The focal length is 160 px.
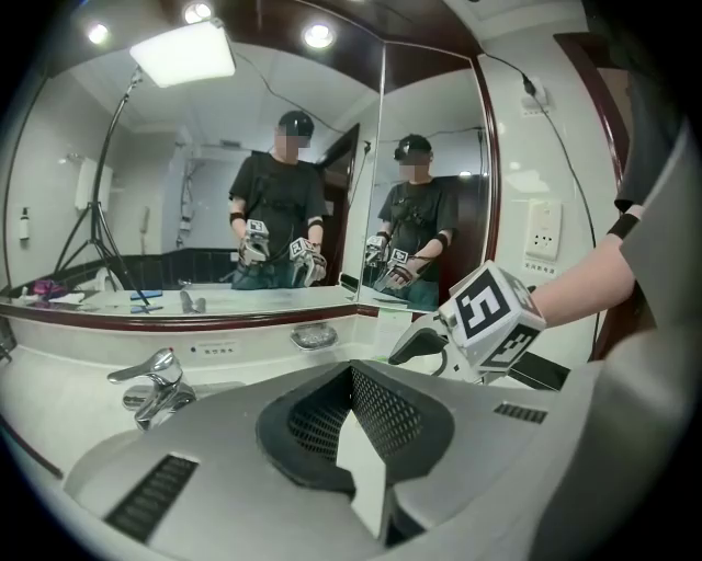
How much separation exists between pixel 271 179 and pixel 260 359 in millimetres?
830

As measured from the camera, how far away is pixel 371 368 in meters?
0.09

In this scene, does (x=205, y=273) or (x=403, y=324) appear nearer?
(x=403, y=324)

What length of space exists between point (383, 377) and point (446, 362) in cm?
13.3

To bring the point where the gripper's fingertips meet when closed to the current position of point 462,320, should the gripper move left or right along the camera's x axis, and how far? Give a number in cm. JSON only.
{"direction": "right", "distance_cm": 10.7}

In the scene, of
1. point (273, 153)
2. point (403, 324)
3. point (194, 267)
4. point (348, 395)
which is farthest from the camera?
point (194, 267)

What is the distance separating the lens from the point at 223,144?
135.3 centimetres

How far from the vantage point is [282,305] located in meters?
0.74

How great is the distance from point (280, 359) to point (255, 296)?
528 mm

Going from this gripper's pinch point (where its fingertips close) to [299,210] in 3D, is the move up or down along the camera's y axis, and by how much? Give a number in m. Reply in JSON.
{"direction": "up", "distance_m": 0.424}

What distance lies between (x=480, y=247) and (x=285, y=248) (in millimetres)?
878

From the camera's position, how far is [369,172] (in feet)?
2.75

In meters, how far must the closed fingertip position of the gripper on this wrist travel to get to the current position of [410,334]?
0.16

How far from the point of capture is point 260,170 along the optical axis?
702mm

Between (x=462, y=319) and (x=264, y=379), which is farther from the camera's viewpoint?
(x=264, y=379)

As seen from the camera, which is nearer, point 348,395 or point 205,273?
point 348,395

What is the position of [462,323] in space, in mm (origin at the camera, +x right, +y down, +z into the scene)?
(114, 46, 141)

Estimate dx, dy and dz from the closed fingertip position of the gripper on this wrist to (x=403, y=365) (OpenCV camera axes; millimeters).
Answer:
(145, 189, 298)

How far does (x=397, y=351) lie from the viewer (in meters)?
0.24

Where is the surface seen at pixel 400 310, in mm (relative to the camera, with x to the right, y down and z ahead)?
(147, 91, 434)

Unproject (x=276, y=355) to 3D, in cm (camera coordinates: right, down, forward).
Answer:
(-17.7, 19.8, 37.6)

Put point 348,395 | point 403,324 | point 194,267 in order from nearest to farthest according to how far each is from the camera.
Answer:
point 348,395 < point 403,324 < point 194,267

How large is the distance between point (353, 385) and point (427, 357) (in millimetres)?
415

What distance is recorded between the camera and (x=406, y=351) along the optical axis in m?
0.23

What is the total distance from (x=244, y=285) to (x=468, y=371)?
97.9 centimetres

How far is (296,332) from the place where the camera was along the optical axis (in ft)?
1.22

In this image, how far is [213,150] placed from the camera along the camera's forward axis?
1.37 m
